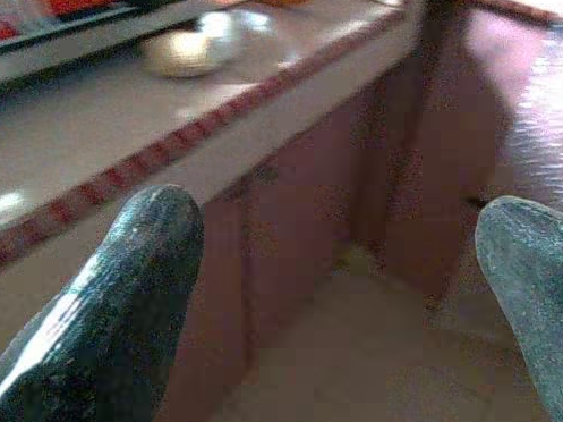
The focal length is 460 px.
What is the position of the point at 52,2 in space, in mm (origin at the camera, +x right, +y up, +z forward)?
(-159, 145, 328)

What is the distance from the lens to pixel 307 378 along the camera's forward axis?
2.785 feet

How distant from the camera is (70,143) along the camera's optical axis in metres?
0.308

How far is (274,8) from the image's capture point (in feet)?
1.678

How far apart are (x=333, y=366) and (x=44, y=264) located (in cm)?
68.7

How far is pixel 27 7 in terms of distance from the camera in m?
0.317

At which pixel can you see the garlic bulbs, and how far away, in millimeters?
(185, 49), 360 millimeters

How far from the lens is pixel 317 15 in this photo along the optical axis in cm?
50.5

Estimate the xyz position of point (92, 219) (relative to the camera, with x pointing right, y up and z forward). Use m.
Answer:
(-0.112, -0.005, 0.280)

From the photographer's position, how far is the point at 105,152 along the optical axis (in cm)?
30.3

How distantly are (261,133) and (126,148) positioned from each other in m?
0.124

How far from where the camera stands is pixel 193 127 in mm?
334

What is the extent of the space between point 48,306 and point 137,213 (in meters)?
0.024

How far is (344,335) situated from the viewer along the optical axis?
2.935ft

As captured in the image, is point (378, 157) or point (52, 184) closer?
point (52, 184)

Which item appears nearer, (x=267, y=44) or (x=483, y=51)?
(x=267, y=44)

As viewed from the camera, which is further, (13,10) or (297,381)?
(297,381)

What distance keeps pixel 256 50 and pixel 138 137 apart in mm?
167
